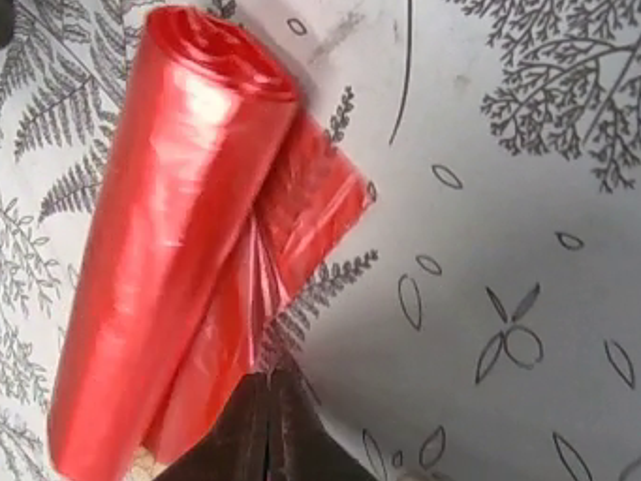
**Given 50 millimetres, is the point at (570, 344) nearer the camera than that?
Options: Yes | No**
No

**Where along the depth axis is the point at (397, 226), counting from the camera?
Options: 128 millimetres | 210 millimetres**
128 millimetres

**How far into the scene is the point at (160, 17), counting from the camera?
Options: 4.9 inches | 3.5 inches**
4.9 inches

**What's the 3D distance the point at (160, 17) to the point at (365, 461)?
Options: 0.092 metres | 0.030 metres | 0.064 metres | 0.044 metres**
0.092 metres

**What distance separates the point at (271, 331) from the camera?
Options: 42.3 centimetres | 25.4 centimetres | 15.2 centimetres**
15.2 centimetres

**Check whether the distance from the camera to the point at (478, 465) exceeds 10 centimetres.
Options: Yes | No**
Yes

